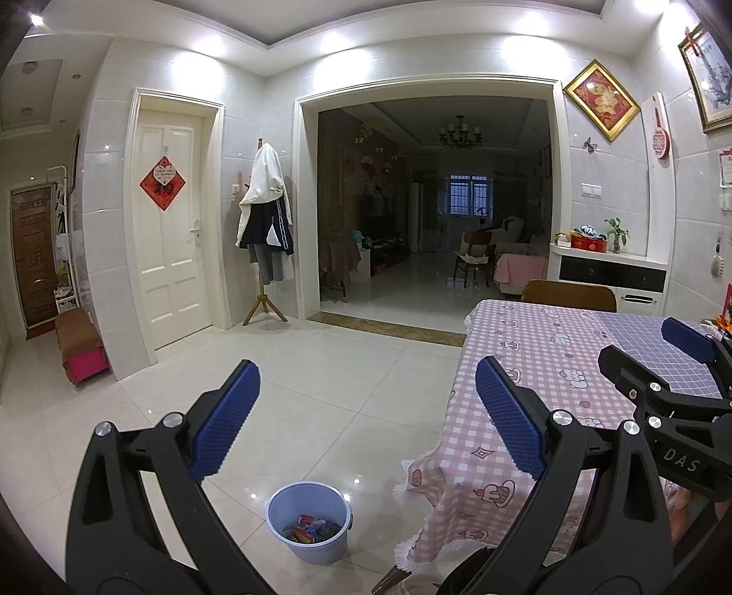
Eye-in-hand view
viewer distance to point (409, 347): 220 cm
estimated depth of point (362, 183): 423 cm
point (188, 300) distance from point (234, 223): 84 cm
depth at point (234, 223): 240 cm
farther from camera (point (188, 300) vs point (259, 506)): point (188, 300)
